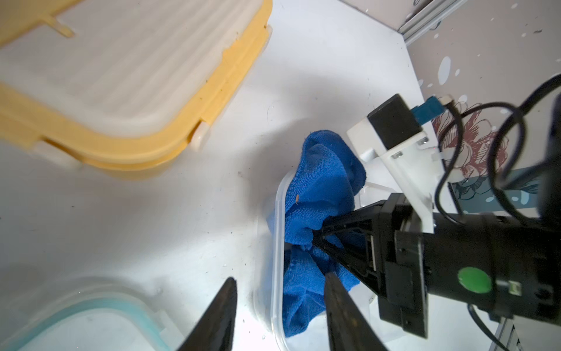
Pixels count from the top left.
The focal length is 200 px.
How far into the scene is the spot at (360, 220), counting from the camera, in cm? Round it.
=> 16
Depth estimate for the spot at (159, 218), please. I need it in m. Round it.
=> 0.16
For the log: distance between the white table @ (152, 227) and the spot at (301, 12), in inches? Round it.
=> 14
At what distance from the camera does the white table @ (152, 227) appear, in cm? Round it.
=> 15
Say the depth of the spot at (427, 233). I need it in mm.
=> 140
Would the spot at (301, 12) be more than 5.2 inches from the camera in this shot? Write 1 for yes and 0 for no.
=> 1
